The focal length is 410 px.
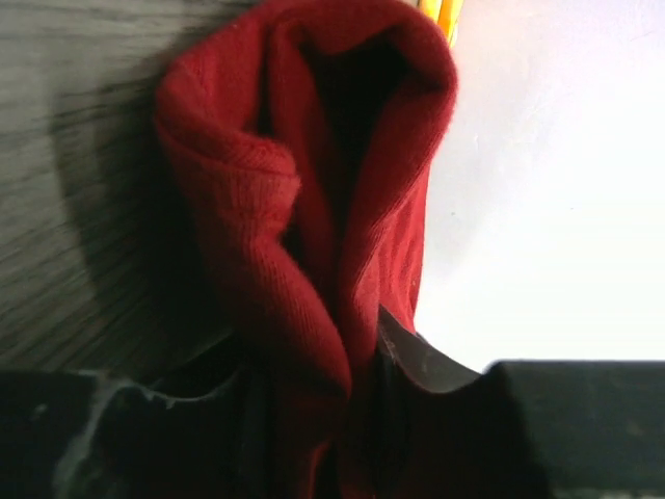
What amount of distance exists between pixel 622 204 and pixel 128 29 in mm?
742

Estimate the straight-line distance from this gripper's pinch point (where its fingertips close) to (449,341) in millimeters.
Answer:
745

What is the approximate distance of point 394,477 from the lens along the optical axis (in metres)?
0.074

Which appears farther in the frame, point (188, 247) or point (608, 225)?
point (608, 225)

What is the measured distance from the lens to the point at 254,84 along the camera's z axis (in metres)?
0.074

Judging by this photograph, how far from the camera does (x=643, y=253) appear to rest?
25.48 inches

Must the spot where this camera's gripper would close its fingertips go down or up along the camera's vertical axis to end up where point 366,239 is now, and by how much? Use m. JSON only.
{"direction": "up", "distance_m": 0.021}

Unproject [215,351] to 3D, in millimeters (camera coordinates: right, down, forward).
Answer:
(-26, 22, 89)

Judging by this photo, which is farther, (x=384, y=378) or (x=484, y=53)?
(x=484, y=53)

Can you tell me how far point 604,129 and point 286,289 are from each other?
0.673 m

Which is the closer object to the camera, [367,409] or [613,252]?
[367,409]

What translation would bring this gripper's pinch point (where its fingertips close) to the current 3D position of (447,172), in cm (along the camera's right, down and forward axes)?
(19.1, -15.0, 52.2)

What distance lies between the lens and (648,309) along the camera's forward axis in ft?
2.266

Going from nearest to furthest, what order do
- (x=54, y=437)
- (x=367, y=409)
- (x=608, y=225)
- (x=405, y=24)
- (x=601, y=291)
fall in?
(x=54, y=437) < (x=405, y=24) < (x=367, y=409) < (x=608, y=225) < (x=601, y=291)

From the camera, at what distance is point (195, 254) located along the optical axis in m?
0.087

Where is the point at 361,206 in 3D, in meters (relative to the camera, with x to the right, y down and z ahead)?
(0.006, -0.009, 0.085)

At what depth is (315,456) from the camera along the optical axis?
8.9 centimetres

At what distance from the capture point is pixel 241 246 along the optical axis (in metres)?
0.069

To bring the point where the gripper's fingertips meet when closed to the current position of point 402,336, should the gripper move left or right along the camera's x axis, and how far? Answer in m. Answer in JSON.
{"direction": "right", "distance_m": 0.020}

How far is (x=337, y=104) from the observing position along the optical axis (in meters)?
0.091

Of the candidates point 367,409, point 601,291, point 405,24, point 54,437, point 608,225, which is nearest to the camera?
point 54,437

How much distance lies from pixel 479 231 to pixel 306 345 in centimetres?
68.3

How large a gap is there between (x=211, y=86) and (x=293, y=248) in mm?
35

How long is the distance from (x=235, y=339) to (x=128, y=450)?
6.1 centimetres

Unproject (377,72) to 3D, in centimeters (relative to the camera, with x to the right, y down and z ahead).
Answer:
(0.9, -3.9, 8.8)

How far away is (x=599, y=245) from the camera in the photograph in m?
0.662
